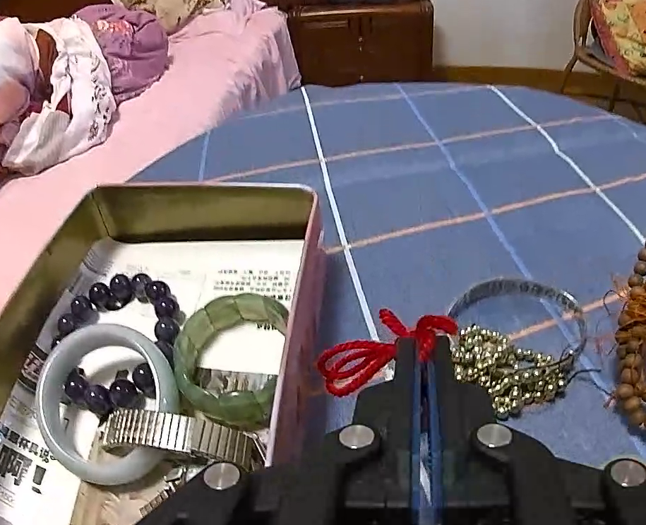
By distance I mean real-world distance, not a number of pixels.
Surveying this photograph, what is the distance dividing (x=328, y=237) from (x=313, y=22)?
144.3cm

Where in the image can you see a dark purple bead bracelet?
(131,291)

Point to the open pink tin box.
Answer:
[301, 316]

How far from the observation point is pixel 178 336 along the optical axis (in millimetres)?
195

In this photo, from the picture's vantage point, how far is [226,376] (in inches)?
7.79

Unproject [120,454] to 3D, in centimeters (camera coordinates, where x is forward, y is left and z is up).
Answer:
(16.5, 9.4, -8.4)

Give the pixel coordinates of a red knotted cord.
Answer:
(368, 362)

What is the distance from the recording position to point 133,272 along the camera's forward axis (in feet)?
0.83

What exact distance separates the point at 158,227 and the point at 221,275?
5.6cm

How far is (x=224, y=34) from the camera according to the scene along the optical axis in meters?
1.27

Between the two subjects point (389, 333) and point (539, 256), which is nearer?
point (389, 333)

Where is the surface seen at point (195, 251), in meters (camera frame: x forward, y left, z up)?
(0.257, 0.078, 0.006)

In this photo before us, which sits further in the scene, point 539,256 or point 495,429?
point 539,256

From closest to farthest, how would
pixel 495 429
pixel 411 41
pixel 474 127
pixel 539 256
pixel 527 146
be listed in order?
pixel 495 429 → pixel 539 256 → pixel 527 146 → pixel 474 127 → pixel 411 41

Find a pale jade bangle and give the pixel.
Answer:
(54,379)

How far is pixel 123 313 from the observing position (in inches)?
8.98

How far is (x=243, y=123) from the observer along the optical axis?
368 millimetres

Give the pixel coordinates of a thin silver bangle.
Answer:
[519,305]

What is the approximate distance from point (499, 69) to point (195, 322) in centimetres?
210.8

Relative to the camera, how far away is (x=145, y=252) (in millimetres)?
260

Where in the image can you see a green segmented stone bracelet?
[234,312]

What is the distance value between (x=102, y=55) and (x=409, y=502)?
1111 mm

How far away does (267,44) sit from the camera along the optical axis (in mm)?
1230
